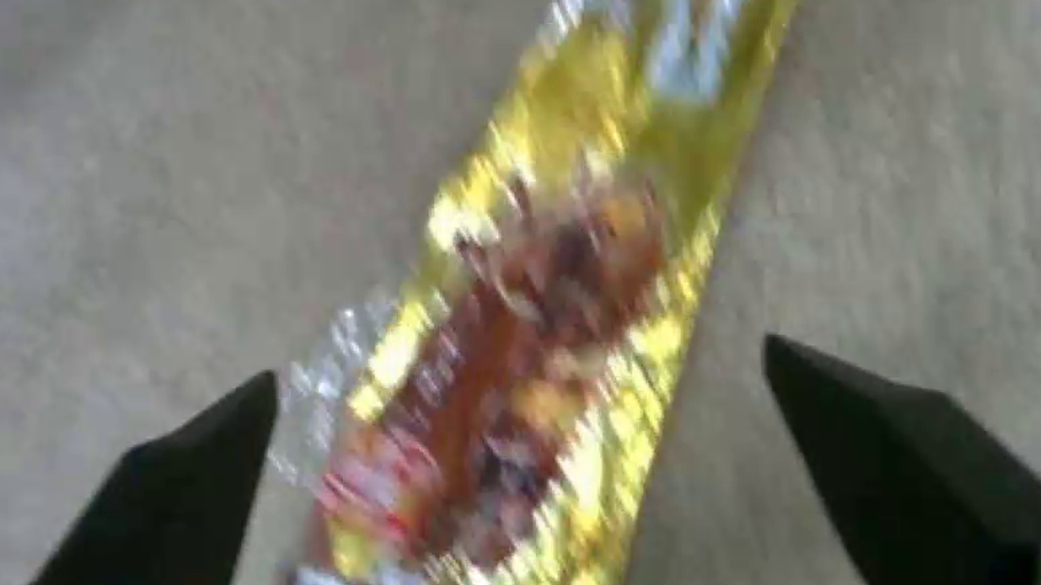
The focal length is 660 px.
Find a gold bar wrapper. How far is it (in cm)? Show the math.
Pixel: (456, 582)
Edge pixels: (401, 293), (677, 376)
Apparent size = √((677 - 401)² + (376 - 293)²) = 288 px
Real size ≈ 7.6 cm
Distance = focal length · real size / apparent size = 660 · 7.6 / 288 = 17.4 cm
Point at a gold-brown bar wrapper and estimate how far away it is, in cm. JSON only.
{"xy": [643, 76], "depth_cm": 18.8}
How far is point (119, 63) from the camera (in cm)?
23.1
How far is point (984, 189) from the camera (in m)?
0.162
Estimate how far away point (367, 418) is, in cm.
18.0
